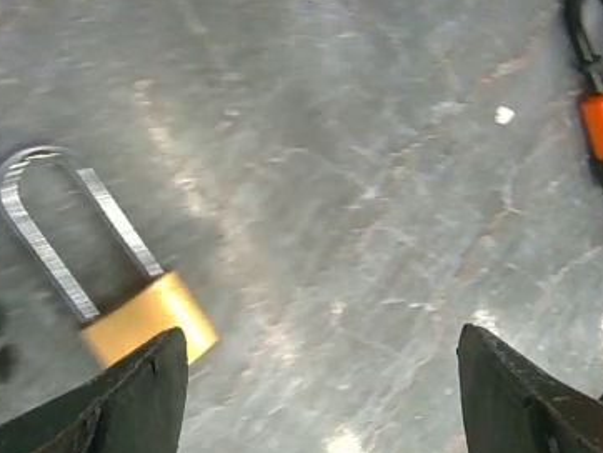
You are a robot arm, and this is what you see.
Out of the brass padlock seen at (145, 320) and the spot at (423, 372), closest to the camera is the brass padlock seen at (145, 320).
Looking at the spot at (229, 365) and the spot at (405, 345), what sits nearer the lens is the spot at (229, 365).
The nearer to the camera, of the spot at (272, 302) and the spot at (550, 372), is the spot at (272, 302).
Of the spot at (169, 398) and the spot at (0, 84), the lower depth value goes to the spot at (169, 398).
The spot at (229, 365) lies at a distance from the brass padlock seen at (145, 320) of about 4 cm.
